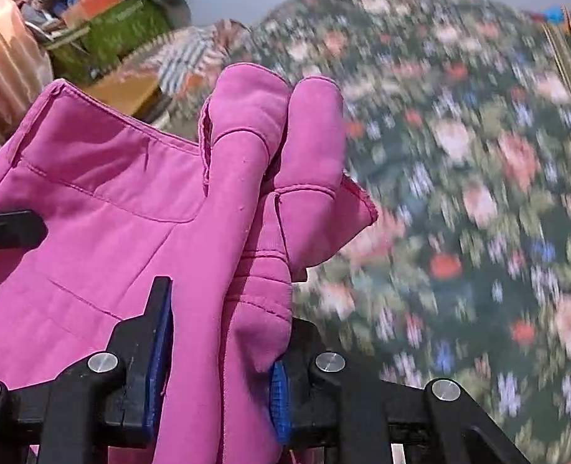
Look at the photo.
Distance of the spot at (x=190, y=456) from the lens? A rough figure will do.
8 cm.
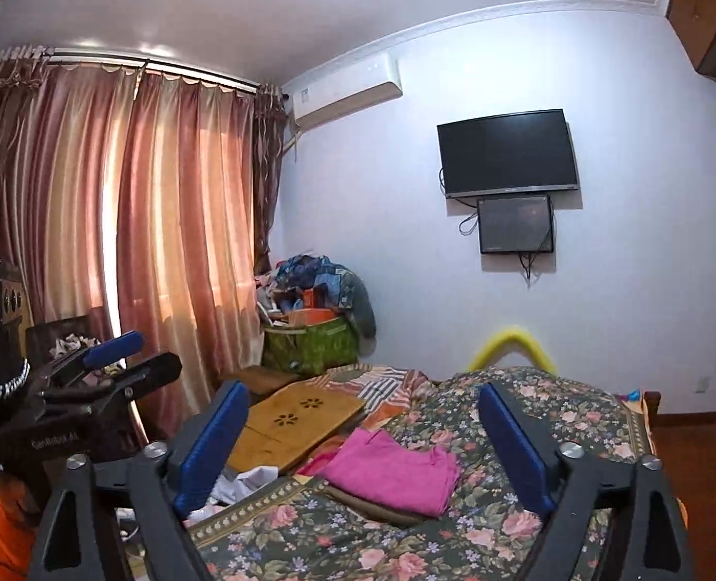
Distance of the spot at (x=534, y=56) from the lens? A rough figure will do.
118 cm.
